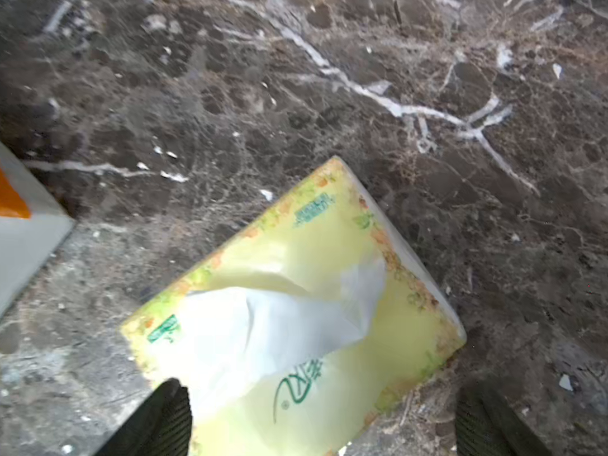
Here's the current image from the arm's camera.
The pale yellow-green pack seen at (261,446) is how far from the camera? Reply in plain English.
I'd estimate 6 inches.
Lining up with the pale yellow-green pack seen at (261,446) — what's the left/right and up/down move for the gripper? Reply in plain English.
The move is 1 inch left and 2 inches down.
